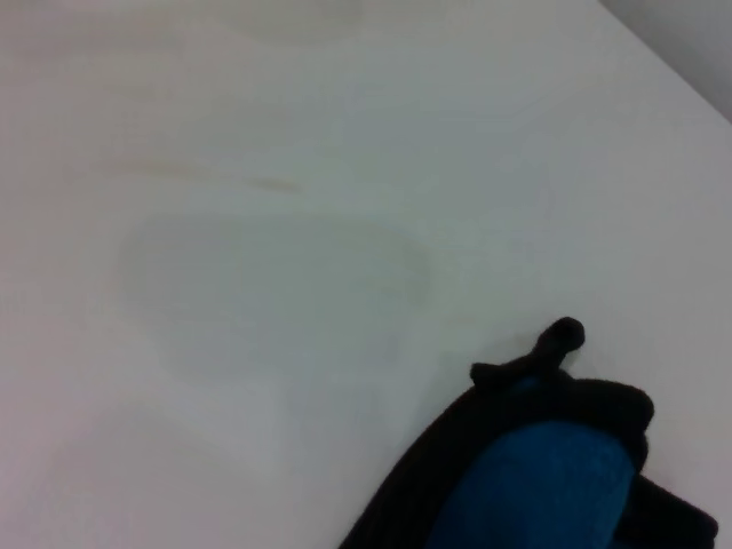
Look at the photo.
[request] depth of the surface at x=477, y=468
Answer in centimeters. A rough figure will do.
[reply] 19cm
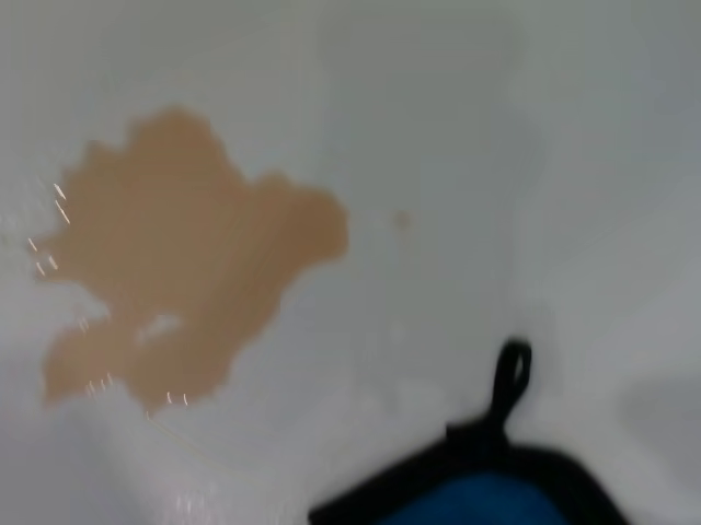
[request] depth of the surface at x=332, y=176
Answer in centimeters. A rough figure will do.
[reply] 35cm
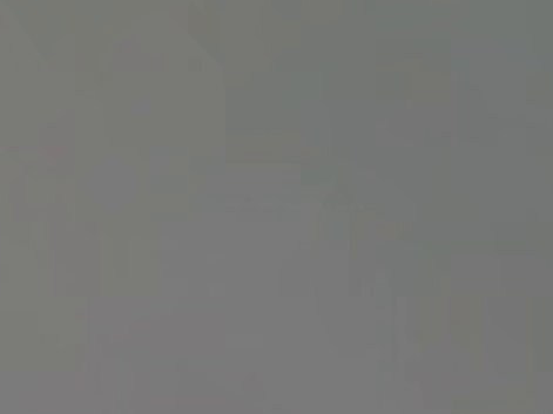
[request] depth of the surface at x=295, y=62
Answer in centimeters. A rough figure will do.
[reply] 35cm
